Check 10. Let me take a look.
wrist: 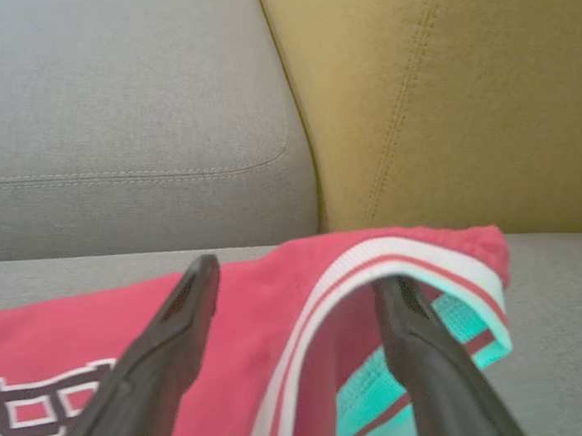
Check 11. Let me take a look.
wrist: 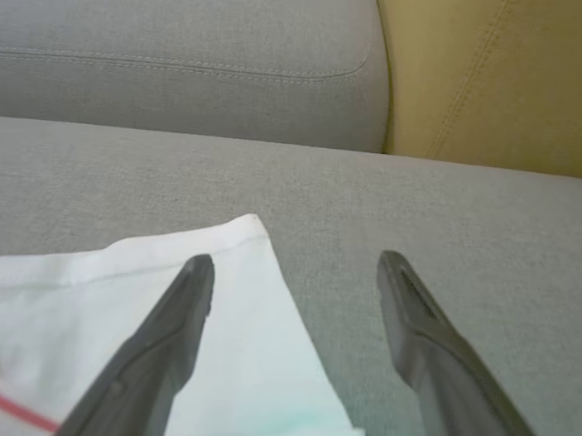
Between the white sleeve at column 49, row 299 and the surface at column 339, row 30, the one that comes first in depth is the white sleeve at column 49, row 299.
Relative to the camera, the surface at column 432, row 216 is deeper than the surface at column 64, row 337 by 74 mm.
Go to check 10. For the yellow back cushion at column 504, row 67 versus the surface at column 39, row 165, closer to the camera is the yellow back cushion at column 504, row 67.
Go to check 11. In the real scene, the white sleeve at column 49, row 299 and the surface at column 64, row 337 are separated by 22 mm, point to point.
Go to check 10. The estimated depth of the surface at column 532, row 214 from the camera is 390 mm.
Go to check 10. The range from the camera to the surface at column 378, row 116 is 338 mm.
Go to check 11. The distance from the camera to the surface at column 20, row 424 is 142 mm.
